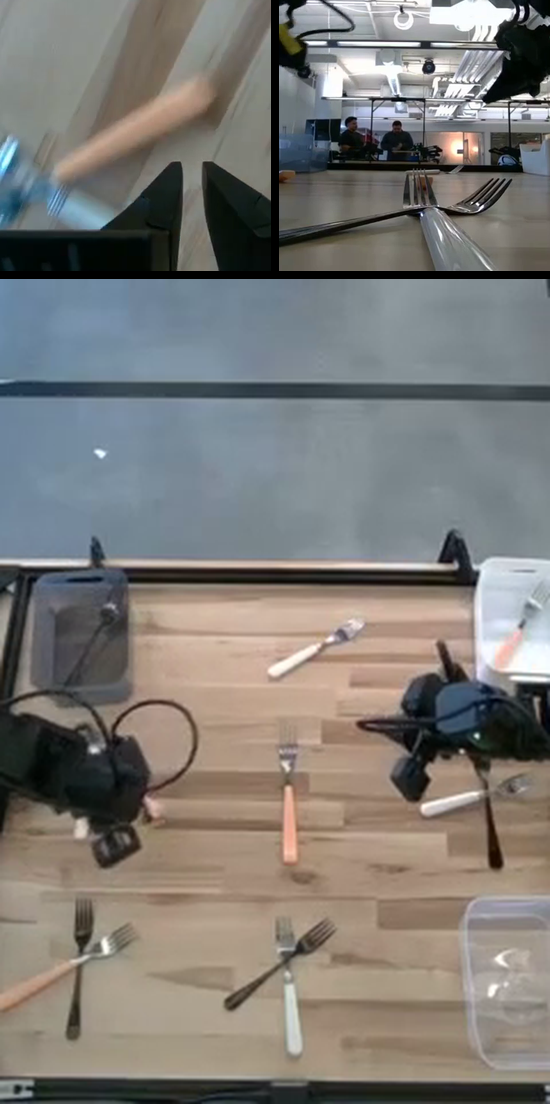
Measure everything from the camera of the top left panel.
How far is the salmon-handled fork at pixel (130, 134) from my fingertips, in metres? Reply in plain English. -> 0.070 metres, roughly.
